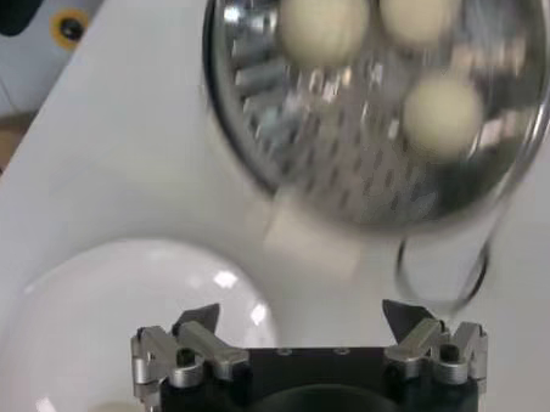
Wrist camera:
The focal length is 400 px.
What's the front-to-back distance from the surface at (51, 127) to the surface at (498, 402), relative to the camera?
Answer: 17.8 cm
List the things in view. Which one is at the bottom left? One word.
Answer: Plate
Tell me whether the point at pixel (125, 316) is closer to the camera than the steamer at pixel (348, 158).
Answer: No
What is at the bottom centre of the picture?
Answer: It is a black and silver robotic gripper with two jaws.
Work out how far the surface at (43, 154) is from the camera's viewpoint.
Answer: 43.5 cm
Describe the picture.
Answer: A gripper hovers over a white table with a white plate and a shiny metal steamer or strainer holding pale round bun-like items.
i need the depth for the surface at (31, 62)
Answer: 88.3 cm
